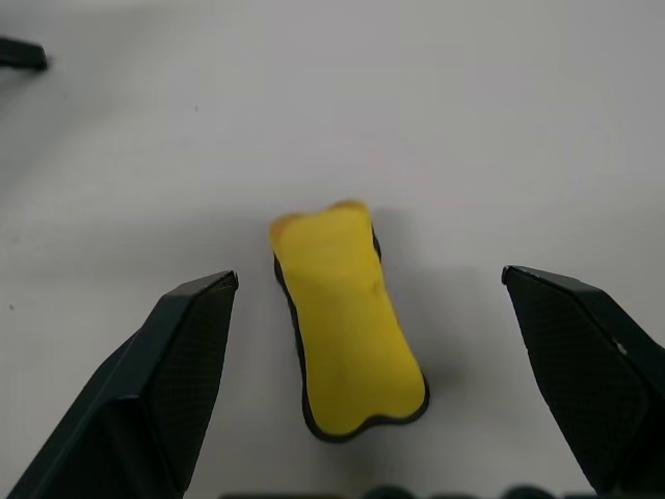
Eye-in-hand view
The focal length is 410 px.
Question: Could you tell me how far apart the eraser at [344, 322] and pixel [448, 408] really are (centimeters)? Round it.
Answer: 4

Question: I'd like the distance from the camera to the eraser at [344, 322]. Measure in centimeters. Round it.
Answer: 11

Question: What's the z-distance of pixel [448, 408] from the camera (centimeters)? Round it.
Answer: 12

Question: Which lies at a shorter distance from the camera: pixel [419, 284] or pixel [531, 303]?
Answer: pixel [531, 303]

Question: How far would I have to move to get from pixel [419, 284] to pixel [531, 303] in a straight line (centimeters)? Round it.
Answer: 5

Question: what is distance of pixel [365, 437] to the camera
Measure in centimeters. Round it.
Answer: 11

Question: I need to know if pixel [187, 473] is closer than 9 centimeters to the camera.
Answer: Yep

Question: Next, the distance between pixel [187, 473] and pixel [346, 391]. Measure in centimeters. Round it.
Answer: 5

